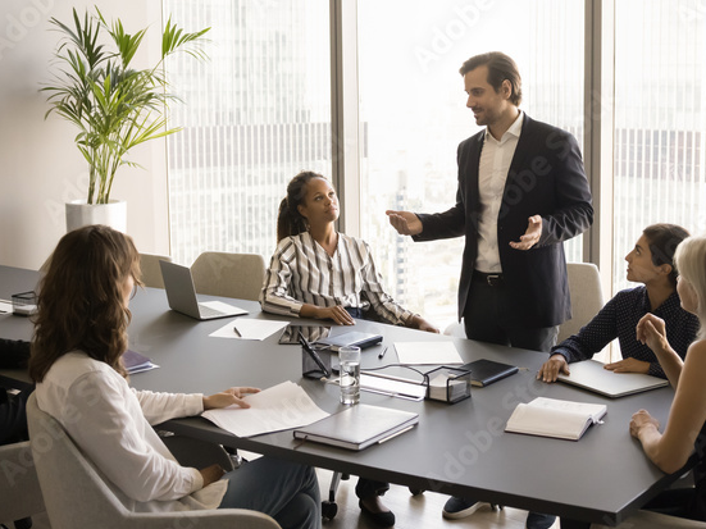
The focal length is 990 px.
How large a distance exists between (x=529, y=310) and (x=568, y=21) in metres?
2.05

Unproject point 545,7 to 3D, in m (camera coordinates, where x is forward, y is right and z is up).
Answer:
(5.22, 1.04, 1.39)

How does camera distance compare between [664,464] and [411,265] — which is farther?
[411,265]

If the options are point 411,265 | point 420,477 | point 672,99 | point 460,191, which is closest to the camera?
point 420,477

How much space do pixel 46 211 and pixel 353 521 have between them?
396 centimetres

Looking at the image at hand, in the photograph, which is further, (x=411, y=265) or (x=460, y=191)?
(x=411, y=265)

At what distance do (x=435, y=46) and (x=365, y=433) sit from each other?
3.70 metres

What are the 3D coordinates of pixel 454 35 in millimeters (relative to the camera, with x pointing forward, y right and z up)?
(5696, 592, 1344)

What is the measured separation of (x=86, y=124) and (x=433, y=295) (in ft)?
9.11

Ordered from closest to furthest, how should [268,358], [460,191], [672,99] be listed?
[268,358]
[460,191]
[672,99]

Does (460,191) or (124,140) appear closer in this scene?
(460,191)

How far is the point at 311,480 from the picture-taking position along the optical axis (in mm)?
2885

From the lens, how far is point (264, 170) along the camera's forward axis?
6888 mm

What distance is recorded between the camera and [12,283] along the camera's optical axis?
15.8 ft

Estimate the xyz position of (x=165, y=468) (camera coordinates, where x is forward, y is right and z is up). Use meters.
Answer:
(2.51, -0.46, -0.50)

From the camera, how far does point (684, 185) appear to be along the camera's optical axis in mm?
4960

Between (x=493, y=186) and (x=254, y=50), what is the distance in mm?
3318

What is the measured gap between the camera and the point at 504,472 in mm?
2345

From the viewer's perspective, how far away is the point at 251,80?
22.4ft

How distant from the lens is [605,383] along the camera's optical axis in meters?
2.95

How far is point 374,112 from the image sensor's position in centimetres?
623

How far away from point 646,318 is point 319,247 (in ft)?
5.46

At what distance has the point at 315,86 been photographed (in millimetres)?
6480
